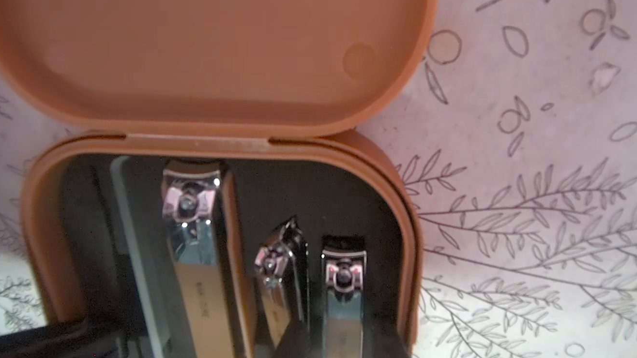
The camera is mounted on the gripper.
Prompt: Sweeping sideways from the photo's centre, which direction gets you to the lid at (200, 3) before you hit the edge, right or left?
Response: left

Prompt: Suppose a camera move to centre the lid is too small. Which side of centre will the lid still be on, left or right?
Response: left

